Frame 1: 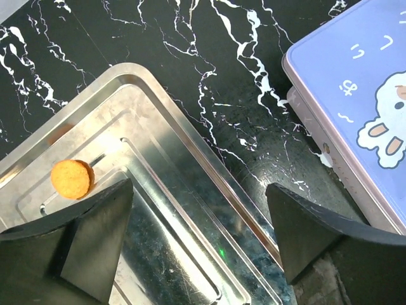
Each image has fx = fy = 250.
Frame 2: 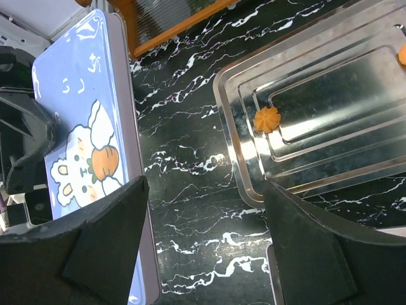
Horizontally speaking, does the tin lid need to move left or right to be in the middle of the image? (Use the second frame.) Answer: right
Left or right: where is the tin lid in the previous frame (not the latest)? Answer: right
